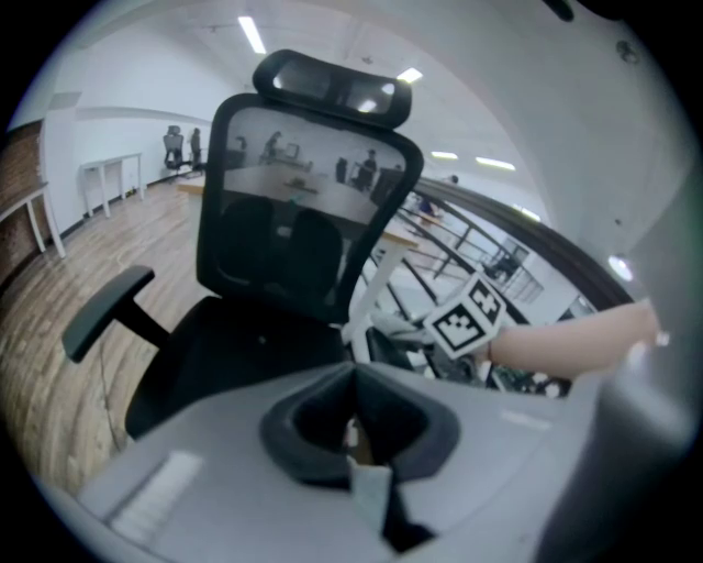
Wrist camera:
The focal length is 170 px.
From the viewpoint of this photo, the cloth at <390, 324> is 31.3 cm away.
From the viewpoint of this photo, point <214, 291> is 41.0 cm away.
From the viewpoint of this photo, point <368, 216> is 36.4 cm away.
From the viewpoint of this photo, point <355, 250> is 38.8 cm away.
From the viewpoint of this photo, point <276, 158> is 28.7 cm away.
